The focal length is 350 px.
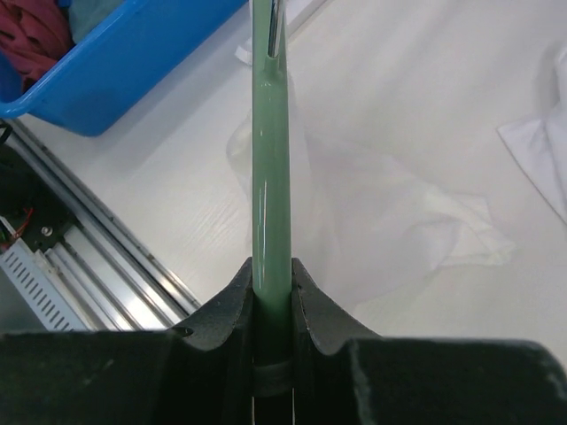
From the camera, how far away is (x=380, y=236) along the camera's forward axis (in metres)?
0.361

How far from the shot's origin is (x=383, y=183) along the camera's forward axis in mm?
378

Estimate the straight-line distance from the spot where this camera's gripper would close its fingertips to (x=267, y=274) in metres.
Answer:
0.047

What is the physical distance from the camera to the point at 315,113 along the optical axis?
429 millimetres

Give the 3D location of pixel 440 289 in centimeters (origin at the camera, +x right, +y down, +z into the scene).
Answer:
(15.7, 7.4, 34.4)

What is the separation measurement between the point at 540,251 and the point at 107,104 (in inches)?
20.68

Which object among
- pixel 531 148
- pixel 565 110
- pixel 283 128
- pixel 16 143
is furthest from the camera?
pixel 16 143

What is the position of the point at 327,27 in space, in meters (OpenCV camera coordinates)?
(0.059, -0.253, 0.462)

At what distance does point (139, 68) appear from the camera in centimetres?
44.0

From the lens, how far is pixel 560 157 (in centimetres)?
32.8

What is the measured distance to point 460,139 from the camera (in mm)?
381

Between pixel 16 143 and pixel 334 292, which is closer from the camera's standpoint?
pixel 334 292

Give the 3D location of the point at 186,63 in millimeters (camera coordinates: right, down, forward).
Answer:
(-140, -220, 498)

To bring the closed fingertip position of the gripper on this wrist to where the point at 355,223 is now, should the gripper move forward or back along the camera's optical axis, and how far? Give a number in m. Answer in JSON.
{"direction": "forward", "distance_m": 0.225}

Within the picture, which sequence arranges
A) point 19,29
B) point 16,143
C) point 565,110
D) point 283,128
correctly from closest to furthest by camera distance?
point 283,128 < point 565,110 < point 19,29 < point 16,143

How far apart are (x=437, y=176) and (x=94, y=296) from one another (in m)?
0.429

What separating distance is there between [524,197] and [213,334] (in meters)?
0.384

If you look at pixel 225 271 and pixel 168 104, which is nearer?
pixel 225 271

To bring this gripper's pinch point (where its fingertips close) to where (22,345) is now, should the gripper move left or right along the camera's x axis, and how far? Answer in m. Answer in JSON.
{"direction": "left", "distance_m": 0.021}

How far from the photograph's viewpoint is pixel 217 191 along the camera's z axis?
0.430 meters

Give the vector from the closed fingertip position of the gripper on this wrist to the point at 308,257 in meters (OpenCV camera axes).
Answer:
(0.031, 0.025, 0.224)

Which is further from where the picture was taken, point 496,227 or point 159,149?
point 159,149

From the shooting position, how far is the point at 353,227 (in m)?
0.374

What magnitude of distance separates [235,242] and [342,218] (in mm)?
127

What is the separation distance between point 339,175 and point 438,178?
107 mm

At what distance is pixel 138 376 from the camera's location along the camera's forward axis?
0.102 feet

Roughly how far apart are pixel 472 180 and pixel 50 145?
0.575m
